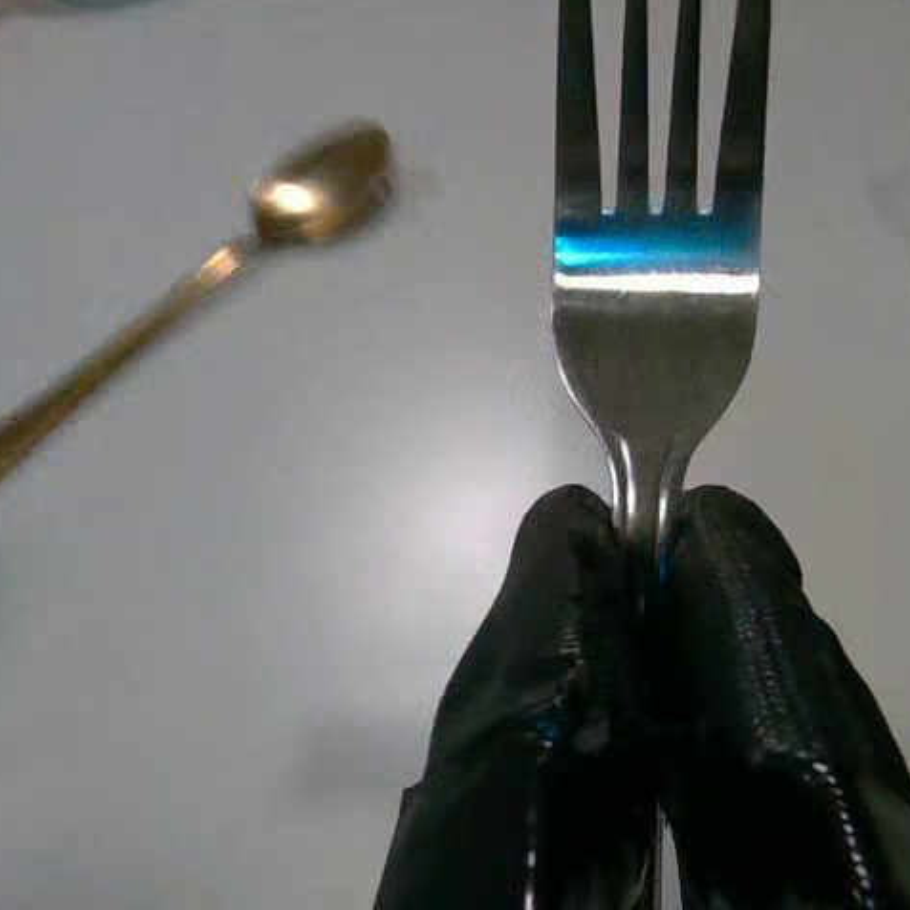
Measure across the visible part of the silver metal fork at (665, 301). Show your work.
True span ≈ 2.8 cm
Edges: (554, 299), (756, 304)
Span in pixels = √((756 − 554)² + (304 − 299)²) = 202 px
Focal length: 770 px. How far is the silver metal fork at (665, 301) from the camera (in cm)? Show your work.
Depth = focal length × true span / span in pixels = 770 × 2.8 / 202 = 10.7 cm
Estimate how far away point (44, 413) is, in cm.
21.0
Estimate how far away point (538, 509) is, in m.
0.093
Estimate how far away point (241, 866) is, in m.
0.145
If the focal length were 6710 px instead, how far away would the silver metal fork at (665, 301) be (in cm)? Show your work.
Depth = focal length × true span / span in pixels = 6710 × 2.8 / 202 = 93.0 cm
